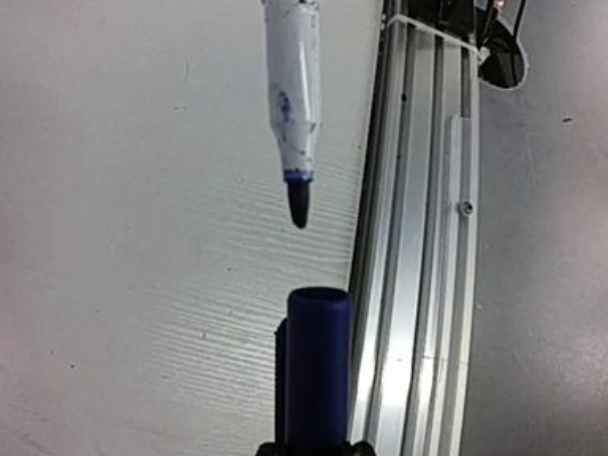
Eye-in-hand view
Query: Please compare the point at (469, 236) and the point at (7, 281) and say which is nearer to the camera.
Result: The point at (7, 281).
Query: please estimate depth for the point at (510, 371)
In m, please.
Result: 0.397 m.
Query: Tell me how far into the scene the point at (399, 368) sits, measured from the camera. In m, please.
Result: 0.363 m.
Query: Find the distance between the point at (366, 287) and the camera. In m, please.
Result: 0.378 m.
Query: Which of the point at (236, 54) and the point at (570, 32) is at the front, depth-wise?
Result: The point at (236, 54).
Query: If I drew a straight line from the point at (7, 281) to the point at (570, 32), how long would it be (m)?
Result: 0.630 m.
